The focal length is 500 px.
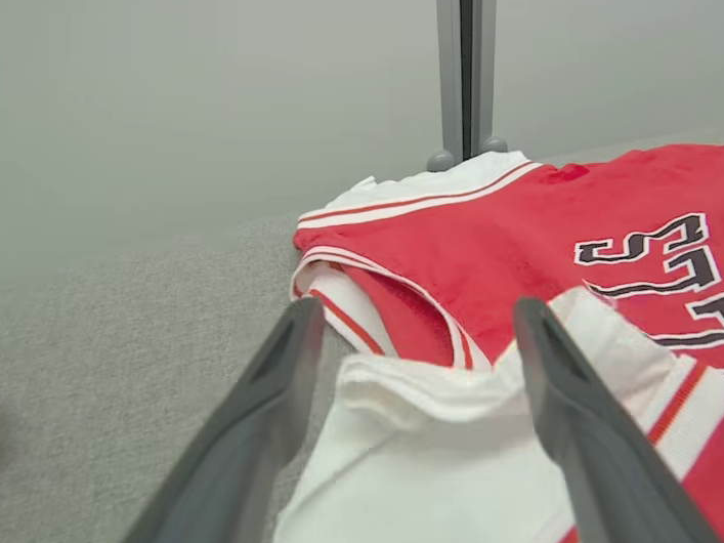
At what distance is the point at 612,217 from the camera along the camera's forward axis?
25.7 cm

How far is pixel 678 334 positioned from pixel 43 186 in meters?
0.663

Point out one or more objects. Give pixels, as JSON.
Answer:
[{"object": "folded white sleeve", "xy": [414, 497]}]

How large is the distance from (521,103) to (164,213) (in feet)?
1.599

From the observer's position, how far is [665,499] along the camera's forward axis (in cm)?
5.7

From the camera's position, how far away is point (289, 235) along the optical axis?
321mm

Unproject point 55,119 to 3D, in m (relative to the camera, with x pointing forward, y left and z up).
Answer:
(0.583, 0.325, 0.162)

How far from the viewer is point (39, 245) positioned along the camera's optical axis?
2.133 ft

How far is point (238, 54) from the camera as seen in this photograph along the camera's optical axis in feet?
1.895

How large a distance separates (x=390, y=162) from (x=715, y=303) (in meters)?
0.518

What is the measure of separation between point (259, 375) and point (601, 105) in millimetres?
747

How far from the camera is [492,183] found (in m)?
0.315

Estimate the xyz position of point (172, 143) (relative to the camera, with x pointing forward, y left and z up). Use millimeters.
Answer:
(615, 215, 146)

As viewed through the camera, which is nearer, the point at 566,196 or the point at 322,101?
the point at 566,196

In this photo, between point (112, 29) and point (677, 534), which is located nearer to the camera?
point (677, 534)

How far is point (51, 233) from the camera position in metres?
0.645

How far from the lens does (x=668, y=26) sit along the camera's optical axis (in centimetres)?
63.8

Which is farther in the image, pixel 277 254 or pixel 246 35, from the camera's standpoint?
pixel 246 35
